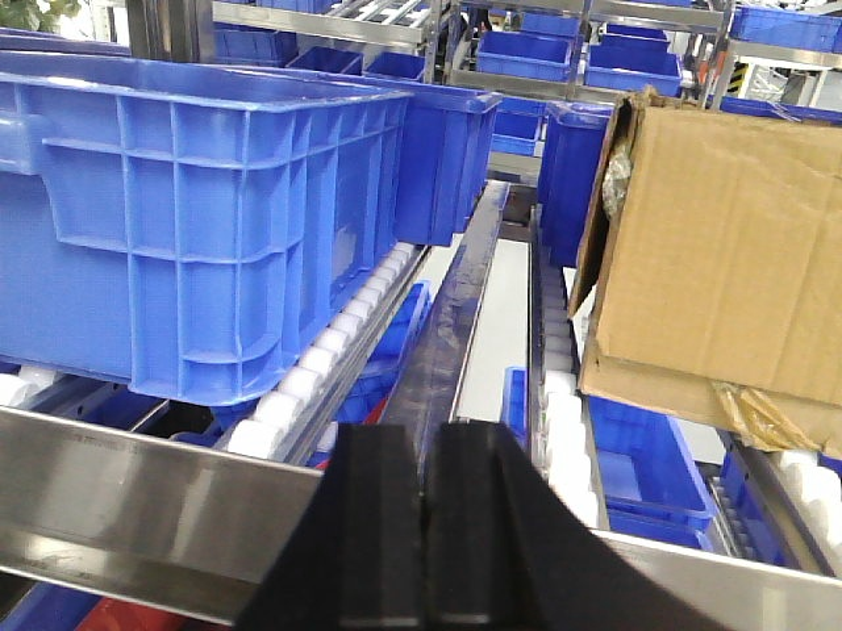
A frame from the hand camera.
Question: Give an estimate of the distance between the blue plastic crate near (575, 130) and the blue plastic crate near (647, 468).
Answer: Around 76.3 cm, point to point.

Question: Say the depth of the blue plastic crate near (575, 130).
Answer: Somewhere near 71.2 cm.

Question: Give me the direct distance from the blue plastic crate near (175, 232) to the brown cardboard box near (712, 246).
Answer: Close to 30.9 cm.

